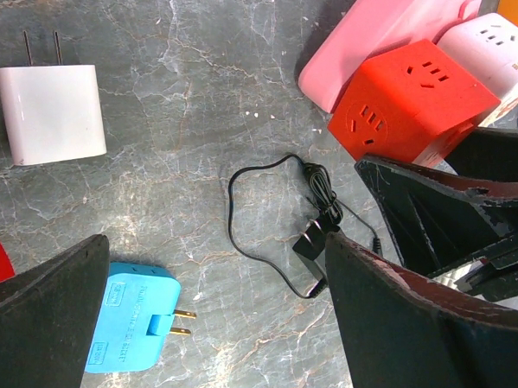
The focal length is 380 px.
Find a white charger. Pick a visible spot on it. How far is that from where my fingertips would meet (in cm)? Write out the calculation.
Where the fingertips would meet: pixel (215, 241), depth ≈ 14.9 cm
White charger: pixel (50, 98), depth ≈ 16.3 cm
Ahead = object depth - fingertip depth = 16.3 - 14.9 = 1.4 cm
Right of the fingertips ≈ -7.2 cm
Down from the fingertips ≈ -6.1 cm
Total distance = sqrt(ahead^2 + right^2 + down^2) = sqrt(1.4^2 + (-7.2)^2 + (-6.1)^2) = 9.5 cm
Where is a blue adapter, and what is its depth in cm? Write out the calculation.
Position in the image: (139, 312)
Edge pixels: (133, 370), (158, 267)
Apparent span = sqrt((158 - 133)^2 + (370 - 267)^2) = 106 px
Real span ≈ 6.6 cm
Depth = focal length * real span / apparent span = 380 * 6.6 / 106 = 23.7 cm
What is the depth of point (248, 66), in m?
0.238
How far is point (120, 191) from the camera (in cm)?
21.6
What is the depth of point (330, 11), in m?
0.259
